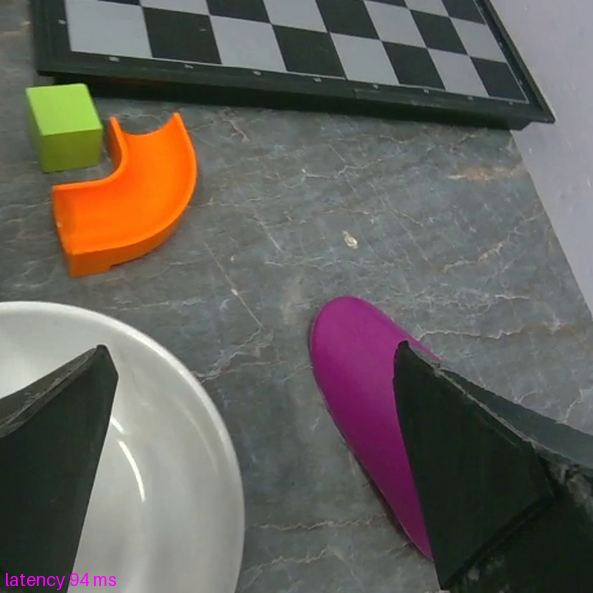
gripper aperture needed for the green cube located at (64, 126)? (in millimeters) 25mm
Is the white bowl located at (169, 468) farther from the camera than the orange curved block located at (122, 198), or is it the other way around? the orange curved block
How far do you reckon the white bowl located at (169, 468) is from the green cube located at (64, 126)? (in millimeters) 139mm
